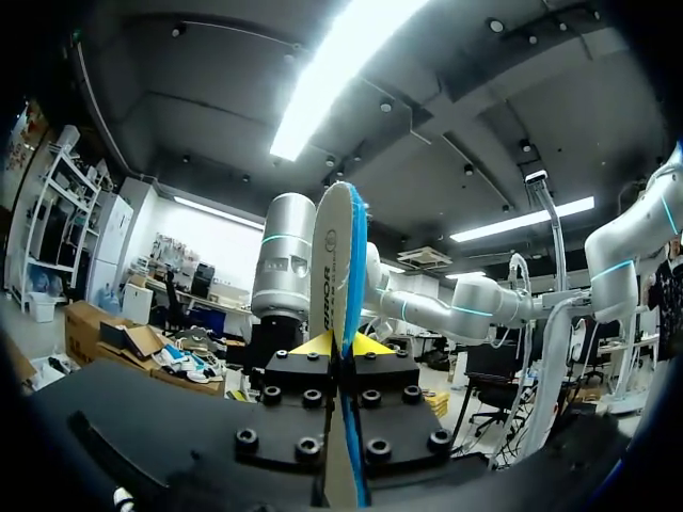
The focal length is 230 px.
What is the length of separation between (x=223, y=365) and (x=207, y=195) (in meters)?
3.763

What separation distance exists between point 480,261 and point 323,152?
4.357 meters

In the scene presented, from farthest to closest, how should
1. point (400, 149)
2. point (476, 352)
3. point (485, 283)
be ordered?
point (400, 149)
point (476, 352)
point (485, 283)

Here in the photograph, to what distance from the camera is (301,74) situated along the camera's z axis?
1.928 meters

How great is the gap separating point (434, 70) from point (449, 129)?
67.0 centimetres

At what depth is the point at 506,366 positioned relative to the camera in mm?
977

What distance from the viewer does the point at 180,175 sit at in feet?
11.765

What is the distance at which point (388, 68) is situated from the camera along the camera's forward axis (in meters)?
1.468

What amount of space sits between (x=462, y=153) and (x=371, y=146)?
4.283 feet

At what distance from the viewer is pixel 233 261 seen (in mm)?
4296

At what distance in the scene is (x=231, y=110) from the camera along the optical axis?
8.140 feet

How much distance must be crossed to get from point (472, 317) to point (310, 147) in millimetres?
3306

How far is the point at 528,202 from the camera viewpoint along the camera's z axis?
9.521 ft

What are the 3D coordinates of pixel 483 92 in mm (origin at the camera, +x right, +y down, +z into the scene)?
(1249, -1409, 1339)

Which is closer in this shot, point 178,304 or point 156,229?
point 178,304

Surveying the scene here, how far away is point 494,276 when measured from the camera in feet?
15.906

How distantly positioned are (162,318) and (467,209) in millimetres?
6061

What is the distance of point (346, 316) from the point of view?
10.1 centimetres

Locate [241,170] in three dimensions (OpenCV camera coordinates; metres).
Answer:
(-1.997, -1.573, 3.908)

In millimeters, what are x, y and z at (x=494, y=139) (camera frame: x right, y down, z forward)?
(1863, -1373, 2073)

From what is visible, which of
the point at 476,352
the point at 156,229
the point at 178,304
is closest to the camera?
the point at 476,352

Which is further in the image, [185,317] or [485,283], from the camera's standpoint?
[185,317]

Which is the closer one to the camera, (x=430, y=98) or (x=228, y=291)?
(x=430, y=98)
